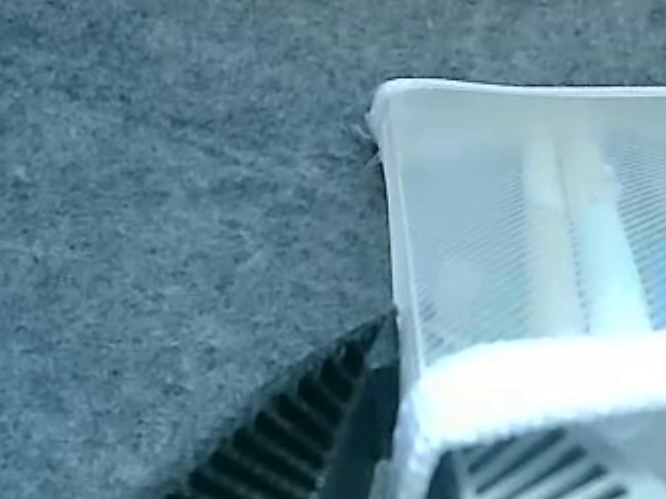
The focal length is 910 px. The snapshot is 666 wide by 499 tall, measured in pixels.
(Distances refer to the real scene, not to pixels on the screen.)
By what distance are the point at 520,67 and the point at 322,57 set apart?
2.57 inches

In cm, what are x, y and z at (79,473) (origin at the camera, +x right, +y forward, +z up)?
(-7.3, 27.9, -6.5)

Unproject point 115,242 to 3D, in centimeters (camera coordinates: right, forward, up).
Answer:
(-6.7, 29.3, 0.2)

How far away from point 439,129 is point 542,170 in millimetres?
38

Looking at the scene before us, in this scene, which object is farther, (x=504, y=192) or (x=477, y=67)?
(x=477, y=67)

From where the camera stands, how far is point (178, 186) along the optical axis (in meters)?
0.295

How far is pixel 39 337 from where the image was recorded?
0.289 meters

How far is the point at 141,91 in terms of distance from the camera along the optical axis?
303 millimetres

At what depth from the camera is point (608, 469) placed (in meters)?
0.098

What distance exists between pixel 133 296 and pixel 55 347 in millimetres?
27

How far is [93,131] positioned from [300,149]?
6.7cm

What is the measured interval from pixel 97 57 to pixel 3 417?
0.383 ft

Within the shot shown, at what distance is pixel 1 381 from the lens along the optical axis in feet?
0.943

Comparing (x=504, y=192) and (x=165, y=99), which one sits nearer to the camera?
(x=504, y=192)

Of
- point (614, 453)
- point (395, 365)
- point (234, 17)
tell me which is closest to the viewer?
point (614, 453)

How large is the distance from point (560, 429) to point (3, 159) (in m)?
0.243

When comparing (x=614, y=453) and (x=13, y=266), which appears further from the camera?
(x=13, y=266)

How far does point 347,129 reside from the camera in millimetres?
294

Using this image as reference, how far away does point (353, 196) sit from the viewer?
0.289 meters

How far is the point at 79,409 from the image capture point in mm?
283

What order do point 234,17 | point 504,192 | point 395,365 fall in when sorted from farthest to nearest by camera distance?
point 234,17, point 504,192, point 395,365

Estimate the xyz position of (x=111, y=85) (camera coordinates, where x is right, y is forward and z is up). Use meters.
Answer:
(-0.072, 0.304, 0.054)

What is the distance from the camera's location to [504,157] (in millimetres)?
266
